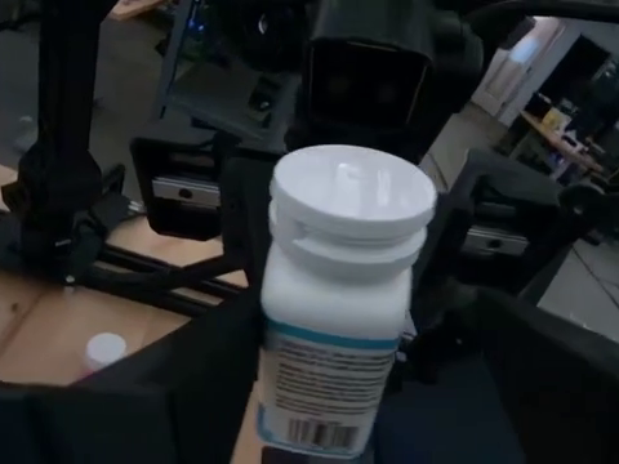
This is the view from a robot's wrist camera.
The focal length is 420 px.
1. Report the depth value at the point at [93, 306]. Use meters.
About 0.569 meters from the camera.
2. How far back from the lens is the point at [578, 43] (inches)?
161.0 inches from the camera.
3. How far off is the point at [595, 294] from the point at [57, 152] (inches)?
About 157.3 inches apart.
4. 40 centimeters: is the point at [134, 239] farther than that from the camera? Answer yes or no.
yes
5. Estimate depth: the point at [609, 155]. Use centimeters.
That's 387.6 centimeters.
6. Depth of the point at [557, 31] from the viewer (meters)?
The point at [557, 31] sits about 4.136 meters away.
